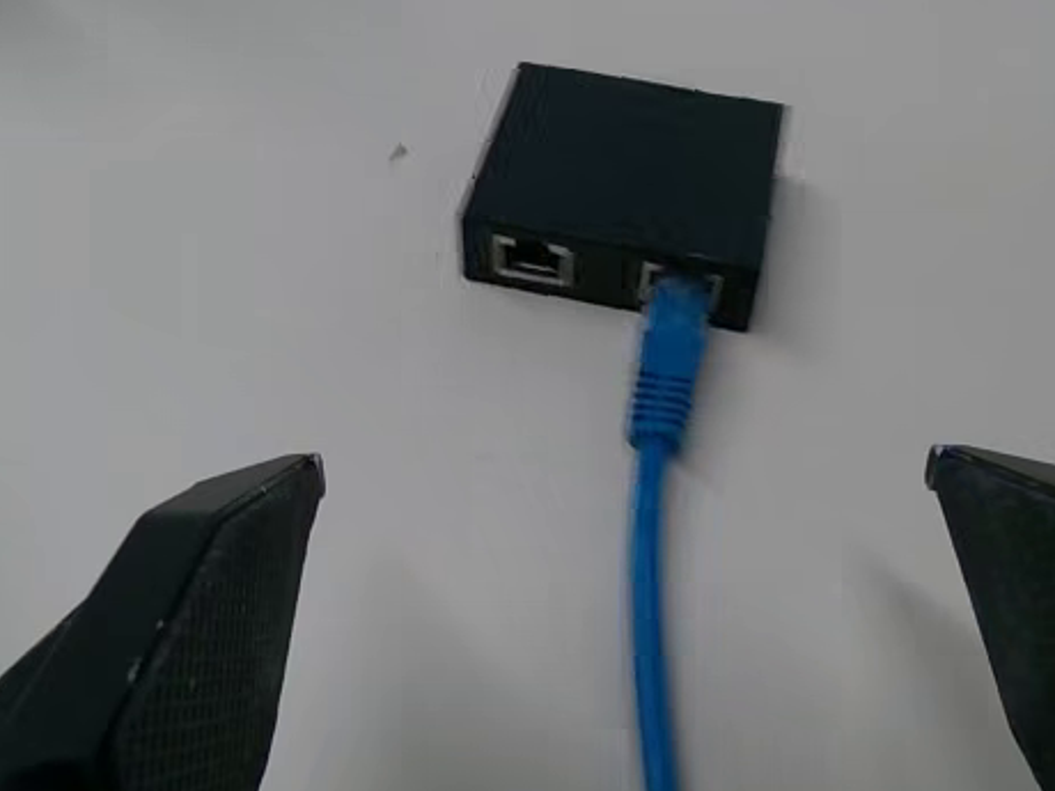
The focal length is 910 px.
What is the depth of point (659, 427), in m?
0.15
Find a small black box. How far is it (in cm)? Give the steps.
Pixel: (611, 182)
Edges: (483, 165), (769, 219)
Apparent size = √((769 - 483)² + (219 - 165)²) = 291 px
Actual size ≈ 5.2 cm
Distance = focal length × actual size / apparent size = 910 × 5.2 / 291 = 16.3 cm
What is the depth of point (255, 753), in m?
0.08
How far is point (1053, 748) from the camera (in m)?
0.08
